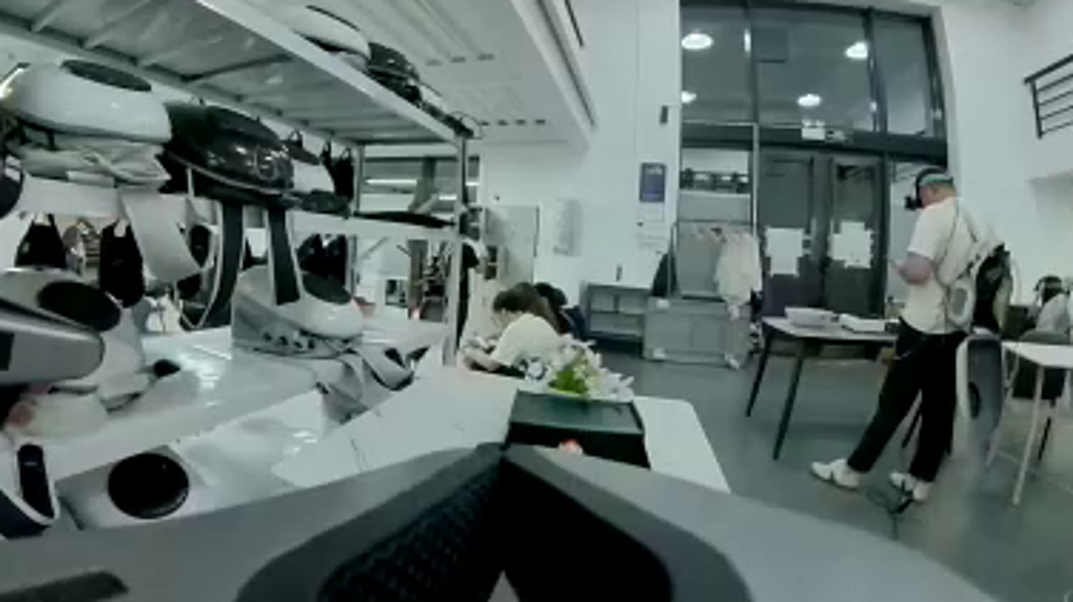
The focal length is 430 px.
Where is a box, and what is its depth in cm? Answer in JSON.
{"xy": [577, 429], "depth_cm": 71.5}
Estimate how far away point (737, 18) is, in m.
4.779
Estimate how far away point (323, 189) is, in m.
1.197
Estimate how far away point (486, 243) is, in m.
4.971
